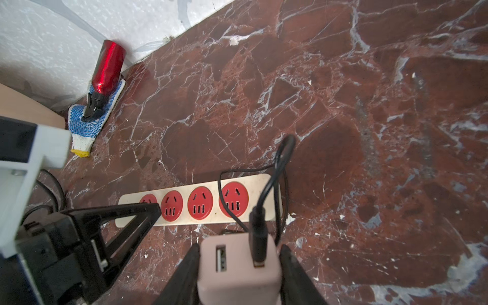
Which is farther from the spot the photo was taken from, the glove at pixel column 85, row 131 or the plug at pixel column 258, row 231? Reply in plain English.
The glove is further.
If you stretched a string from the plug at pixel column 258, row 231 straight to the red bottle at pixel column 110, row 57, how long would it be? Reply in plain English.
Looks like 51.5cm.
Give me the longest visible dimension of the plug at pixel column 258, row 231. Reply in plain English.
It measures roughly 2.5cm.
